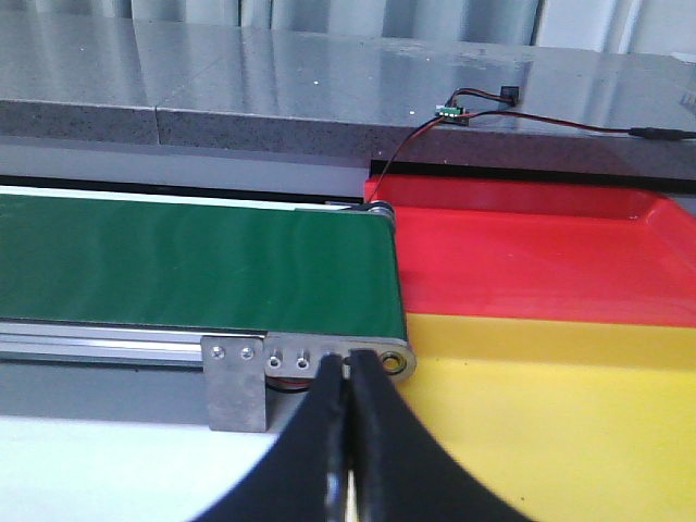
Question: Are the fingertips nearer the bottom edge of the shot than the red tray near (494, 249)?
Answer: Yes

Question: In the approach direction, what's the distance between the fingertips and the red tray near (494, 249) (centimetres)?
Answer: About 38.6 centimetres

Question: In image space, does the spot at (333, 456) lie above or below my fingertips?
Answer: Below

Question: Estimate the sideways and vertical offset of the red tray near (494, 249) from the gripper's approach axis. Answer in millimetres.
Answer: Right 138 millimetres and down 111 millimetres

